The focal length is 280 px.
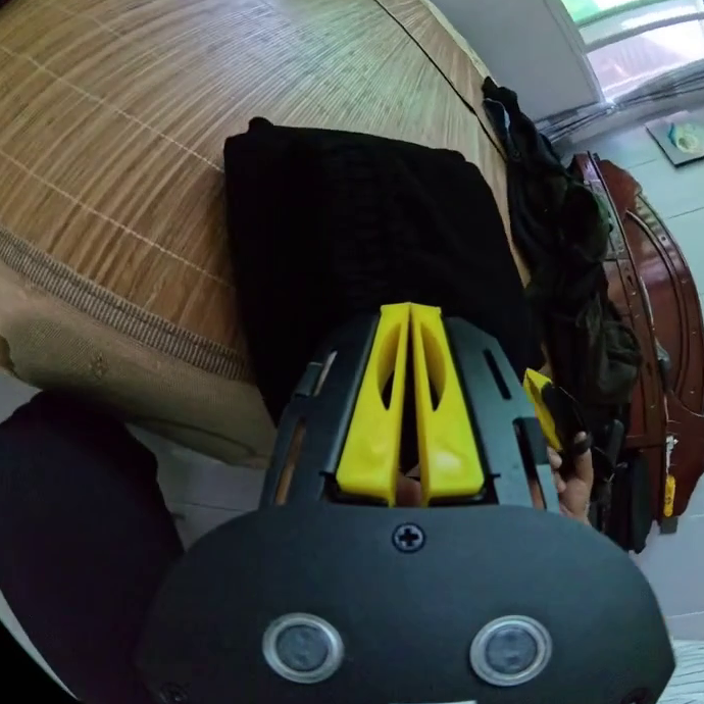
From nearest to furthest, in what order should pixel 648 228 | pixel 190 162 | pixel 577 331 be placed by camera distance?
1. pixel 190 162
2. pixel 577 331
3. pixel 648 228

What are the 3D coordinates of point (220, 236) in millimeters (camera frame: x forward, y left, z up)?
(212, 110, 89)

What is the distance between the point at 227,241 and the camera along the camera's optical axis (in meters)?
0.215

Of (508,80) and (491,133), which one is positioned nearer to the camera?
(491,133)

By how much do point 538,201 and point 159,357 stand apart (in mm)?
1041

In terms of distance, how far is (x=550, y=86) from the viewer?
4.937 feet

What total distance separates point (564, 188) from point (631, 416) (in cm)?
125.9

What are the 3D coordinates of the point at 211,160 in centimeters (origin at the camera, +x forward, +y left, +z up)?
(20.4, 13.3, 16.0)

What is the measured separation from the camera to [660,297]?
43.47 inches

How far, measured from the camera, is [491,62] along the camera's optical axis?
153.4cm

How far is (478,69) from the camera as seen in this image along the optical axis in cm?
87.4

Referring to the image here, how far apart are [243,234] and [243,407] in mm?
137

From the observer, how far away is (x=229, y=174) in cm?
18.9

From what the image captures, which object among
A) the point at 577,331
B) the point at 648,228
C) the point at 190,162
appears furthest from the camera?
the point at 648,228

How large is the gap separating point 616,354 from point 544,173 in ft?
2.295

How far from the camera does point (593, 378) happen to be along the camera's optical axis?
2.042 feet

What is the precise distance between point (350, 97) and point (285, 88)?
0.121m

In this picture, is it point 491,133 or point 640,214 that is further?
point 640,214

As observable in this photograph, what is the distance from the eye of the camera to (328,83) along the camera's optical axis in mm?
292

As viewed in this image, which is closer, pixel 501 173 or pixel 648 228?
pixel 501 173

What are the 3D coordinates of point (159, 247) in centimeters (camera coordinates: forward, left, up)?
(18.1, 14.7, 7.0)

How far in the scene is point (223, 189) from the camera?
0.698 feet

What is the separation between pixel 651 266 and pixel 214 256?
94.52 inches
